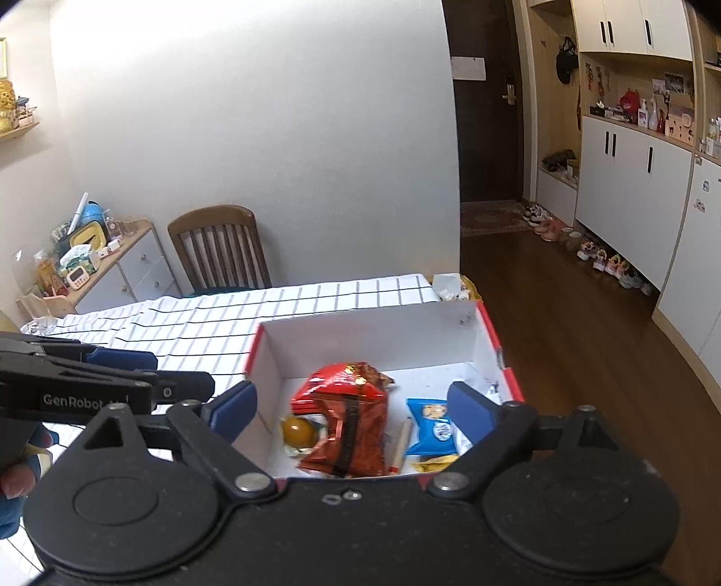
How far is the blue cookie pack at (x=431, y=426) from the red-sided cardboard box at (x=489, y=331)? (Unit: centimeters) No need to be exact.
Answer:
About 11 cm apart.
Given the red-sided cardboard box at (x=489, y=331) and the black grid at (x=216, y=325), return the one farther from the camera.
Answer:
The black grid, by depth.
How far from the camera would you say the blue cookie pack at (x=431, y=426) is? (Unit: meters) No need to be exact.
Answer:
0.32 m or so.
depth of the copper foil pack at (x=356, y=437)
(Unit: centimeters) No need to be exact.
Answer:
Estimated at 28 cm.
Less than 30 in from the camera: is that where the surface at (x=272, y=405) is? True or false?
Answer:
True
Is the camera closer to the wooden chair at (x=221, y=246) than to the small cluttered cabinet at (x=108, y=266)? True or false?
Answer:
False
